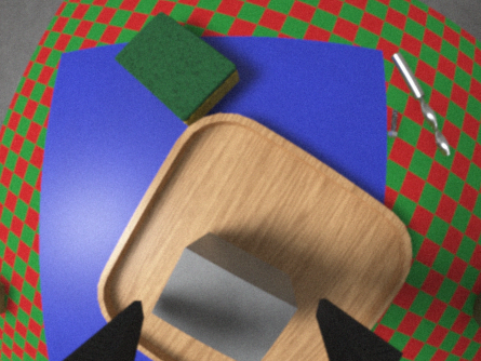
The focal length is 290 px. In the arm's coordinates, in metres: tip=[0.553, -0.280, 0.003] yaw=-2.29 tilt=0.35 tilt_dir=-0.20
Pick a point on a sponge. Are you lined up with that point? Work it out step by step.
Sponge: at (178, 68)
Going straight down, the gripper lands at: (232, 310)
Gap right in the picture ≈ -0.048 m
Gap up in the picture ≈ 0.167 m
Picture right, in the arm's axes = (cos(yaw), sin(yaw)) = (cos(-2.29), sin(-2.29)) = (-0.659, -0.752)
Picture up, in the arm's axes = (-sin(yaw), cos(yaw)) = (0.752, -0.659)
Move = gap right * picture right + gap up * picture up = -0.048 * (-0.659, -0.752) + 0.167 * (0.752, -0.659) = (0.157, -0.074) m
Goal = tip + move = (0.553, -0.280) + (0.157, -0.074) = (0.710, -0.354) m
Length of the move = sqrt(0.157^2 + (-0.074)^2) = 0.174 m
Lined up (within 0.02 m)? 0.174 >= 0.02, so no
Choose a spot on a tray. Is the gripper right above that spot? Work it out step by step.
Tray: at (267, 225)
Going straight down, the gripper lands at: (232, 310)
Gap right in the picture ≈ 0.019 m
Gap up in the picture ≈ 0.043 m
Picture right, in the arm's axes = (cos(yaw), sin(yaw)) = (cos(-2.29), sin(-2.29)) = (-0.659, -0.752)
Picture up, in the arm's axes = (-sin(yaw), cos(yaw)) = (0.752, -0.659)
Move = gap right * picture right + gap up * picture up = 0.019 * (-0.659, -0.752) + 0.043 * (0.752, -0.659) = (0.020, -0.043) m
Goal = tip + move = (0.553, -0.280) + (0.020, -0.043) = (0.573, -0.323) m
Length of the move = sqrt(0.020^2 + (-0.043)^2) = 0.047 m
Lined up (within 0.02 m)? 0.047 >= 0.02, so no
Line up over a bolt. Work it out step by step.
Bolt: at (393, 124)
Going straight down, the gripper lands at: (232, 310)
Gap right in the picture ≈ 0.129 m
Gap up in the picture ≈ 0.126 m
Picture right, in the arm's axes = (cos(yaw), sin(yaw)) = (cos(-2.29), sin(-2.29)) = (-0.659, -0.752)
Picture up, in the arm's axes = (-sin(yaw), cos(yaw)) = (0.752, -0.659)
Move = gap right * picture right + gap up * picture up = 0.129 * (-0.659, -0.752) + 0.126 * (0.752, -0.659) = (0.010, -0.180) m
Goal = tip + move = (0.553, -0.280) + (0.010, -0.180) = (0.563, -0.460) m
Length of the move = sqrt(0.010^2 + (-0.180)^2) = 0.180 m
Already lined up (within 0.02 m)? 0.180 >= 0.02, so no
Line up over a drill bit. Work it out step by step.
Drill bit: at (418, 96)
Going straight down, the gripper lands at: (232, 310)
Gap right in the picture ≈ 0.157 m
Gap up in the picture ≈ 0.153 m
Picture right, in the arm's axes = (cos(yaw), sin(yaw)) = (cos(-2.29), sin(-2.29)) = (-0.659, -0.752)
Picture up, in the arm's axes = (-sin(yaw), cos(yaw)) = (0.752, -0.659)
Move = gap right * picture right + gap up * picture up = 0.157 * (-0.659, -0.752) + 0.153 * (0.752, -0.659) = (0.012, -0.219) m
Goal = tip + move = (0.553, -0.280) + (0.012, -0.219) = (0.565, -0.499) m
Length of the move = sqrt(0.012^2 + (-0.219)^2) = 0.219 m
Already lined up (within 0.02 m)? 0.219 >= 0.02, so no
